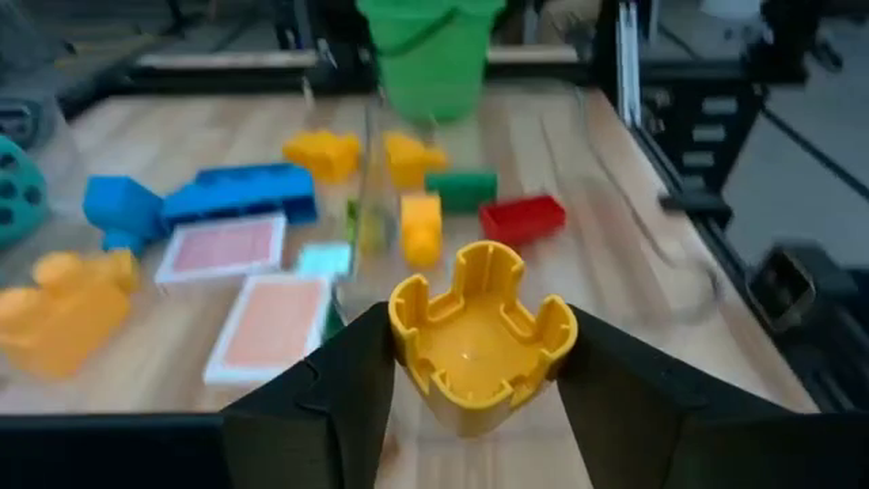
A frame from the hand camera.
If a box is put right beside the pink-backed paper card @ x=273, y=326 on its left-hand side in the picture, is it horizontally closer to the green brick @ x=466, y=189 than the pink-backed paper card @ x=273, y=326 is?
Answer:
no
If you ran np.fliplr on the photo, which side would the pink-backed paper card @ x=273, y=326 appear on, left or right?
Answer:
right
